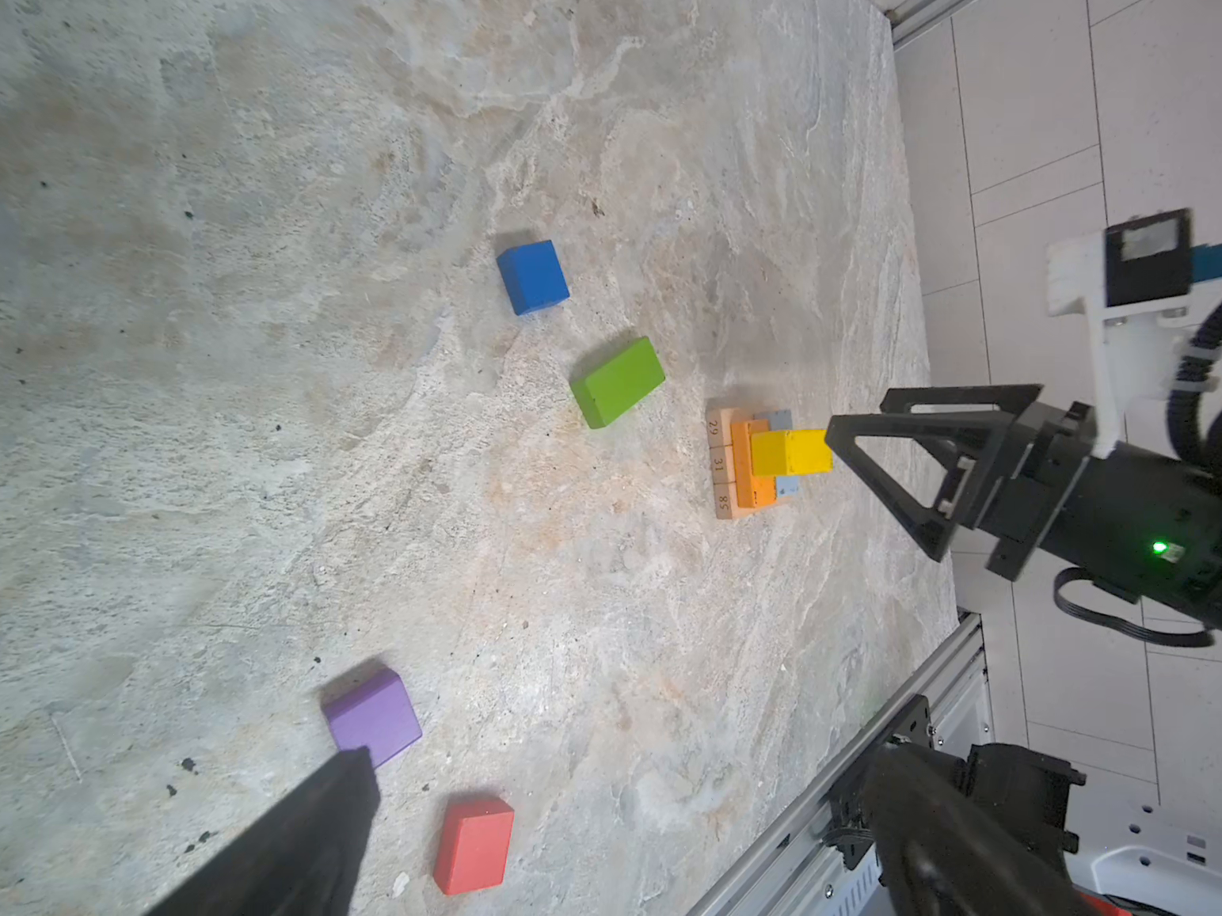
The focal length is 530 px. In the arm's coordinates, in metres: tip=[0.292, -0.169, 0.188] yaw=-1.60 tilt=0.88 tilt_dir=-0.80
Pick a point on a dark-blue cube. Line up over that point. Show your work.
Dark-blue cube: at (531, 264)
Spot straight below the gripper: (347, 642)
Offset right in the image ≈ 0.074 m
Offset up in the image ≈ 0.177 m
Image right, in the arm's axes = (cos(yaw), sin(yaw)) = (cos(-1.60), sin(-1.60)) = (-0.029, -1.000)
Image up, in the arm's axes = (-sin(yaw), cos(yaw)) = (1.000, -0.029)
Move = offset right * image right + offset up * image up = 0.074 * (-0.029, -1.000) + 0.177 * (1.000, -0.029) = (0.175, -0.079) m
Target = tip + move = (0.292, -0.169) + (0.175, -0.079) = (0.467, -0.248) m
Length of the move = sqrt(0.175^2 + (-0.079)^2) = 0.192 m
Lined up to begin with (within 0.02 m)? 0.192 >= 0.02, so no
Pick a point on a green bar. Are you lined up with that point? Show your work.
Green bar: at (630, 376)
Spot straight below the gripper: (347, 642)
Offset right in the image ≈ 0.146 m
Offset up in the image ≈ 0.133 m
Image right, in the arm's axes = (cos(yaw), sin(yaw)) = (cos(-1.60), sin(-1.60)) = (-0.029, -1.000)
Image up, in the arm's axes = (-sin(yaw), cos(yaw)) = (1.000, -0.029)
Move = offset right * image right + offset up * image up = 0.146 * (-0.029, -1.000) + 0.133 * (1.000, -0.029) = (0.129, -0.150) m
Target = tip + move = (0.292, -0.169) + (0.129, -0.150) = (0.421, -0.319) m
Length of the move = sqrt(0.129^2 + (-0.150)^2) = 0.198 m
Lined up (within 0.02 m)? 0.198 >= 0.02, so no
